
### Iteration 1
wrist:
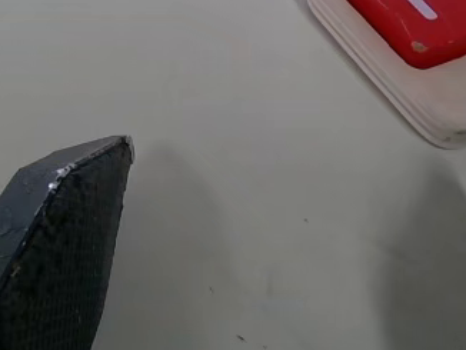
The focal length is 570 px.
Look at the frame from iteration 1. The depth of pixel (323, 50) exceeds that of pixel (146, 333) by 4.0 cm.
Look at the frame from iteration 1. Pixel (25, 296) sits 6.6 cm from the camera.

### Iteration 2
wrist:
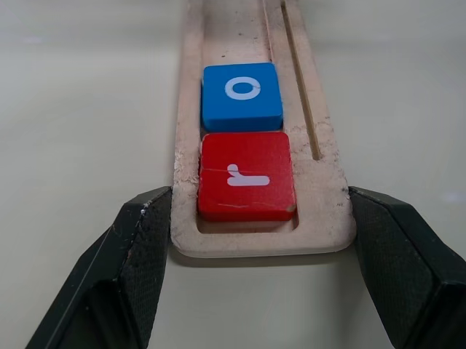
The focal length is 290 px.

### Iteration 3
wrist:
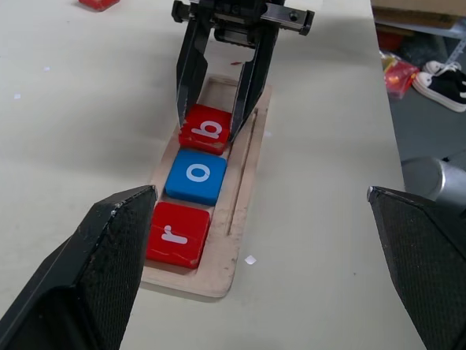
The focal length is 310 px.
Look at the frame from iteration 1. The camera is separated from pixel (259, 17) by 14.0 cm.
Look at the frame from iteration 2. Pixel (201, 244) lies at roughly 8.9 cm from the camera.
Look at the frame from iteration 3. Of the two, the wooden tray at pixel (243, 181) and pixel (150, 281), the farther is the wooden tray at pixel (243, 181).
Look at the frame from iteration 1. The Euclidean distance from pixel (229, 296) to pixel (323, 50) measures 6.6 cm.
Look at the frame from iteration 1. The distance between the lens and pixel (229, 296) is 9.9 cm.
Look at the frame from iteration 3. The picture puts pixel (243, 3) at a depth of 17.7 cm.
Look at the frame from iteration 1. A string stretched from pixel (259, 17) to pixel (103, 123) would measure 4.9 cm.
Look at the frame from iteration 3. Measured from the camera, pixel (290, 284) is 15.9 cm away.
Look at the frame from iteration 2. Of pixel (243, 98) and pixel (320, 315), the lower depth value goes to pixel (320, 315).
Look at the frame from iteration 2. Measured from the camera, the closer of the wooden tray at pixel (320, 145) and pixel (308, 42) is the wooden tray at pixel (320, 145).
